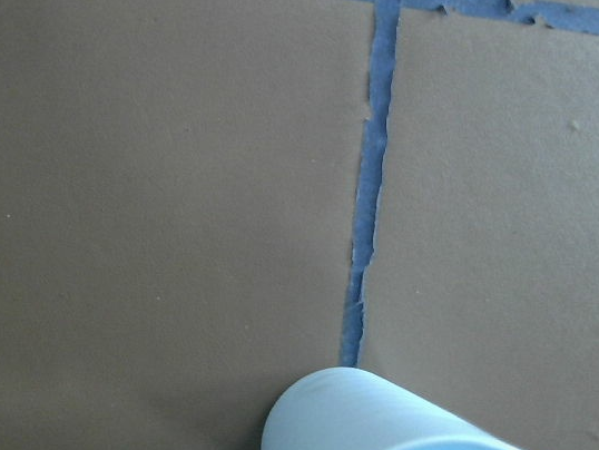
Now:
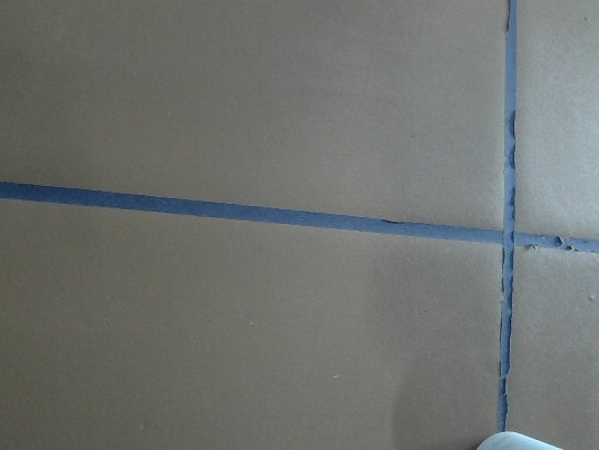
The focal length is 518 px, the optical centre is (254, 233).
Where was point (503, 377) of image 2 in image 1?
[359, 269]
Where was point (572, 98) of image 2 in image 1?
out of view
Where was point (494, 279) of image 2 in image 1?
[351, 74]
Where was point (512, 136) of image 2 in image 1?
out of view
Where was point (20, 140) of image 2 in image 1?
out of view
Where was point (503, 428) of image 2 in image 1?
[351, 365]
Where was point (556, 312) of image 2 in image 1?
[488, 150]
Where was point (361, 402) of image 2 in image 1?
[42, 296]
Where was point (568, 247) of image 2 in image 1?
[528, 19]
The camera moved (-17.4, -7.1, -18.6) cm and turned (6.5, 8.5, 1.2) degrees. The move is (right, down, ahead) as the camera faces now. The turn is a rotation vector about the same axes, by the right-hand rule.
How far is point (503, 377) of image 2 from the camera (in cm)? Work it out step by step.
Match in image 1: (359, 269)
Lens distortion: small
Corrected for the turn = (359, 269) rotated by (-6.5, -8.5, -1.2) degrees = (283, 326)
Disparity in x = 283 - 503 = -220 px
Pixels from centre = 283 - 254 = 29 px
Depth = (focal length · move right - pixels from centre · move ahead) / disparity = (518 · (-17.4) - 29 · (-18.6)) / (-220) = (-9013.2 - (-539.4)) / (-220) = -8473.8 / (-220) = 38.5 cm
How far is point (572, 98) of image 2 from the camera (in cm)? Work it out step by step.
Match in image 1: out of view, so can't triangulate
Depth by eye ≈ 41.3 cm
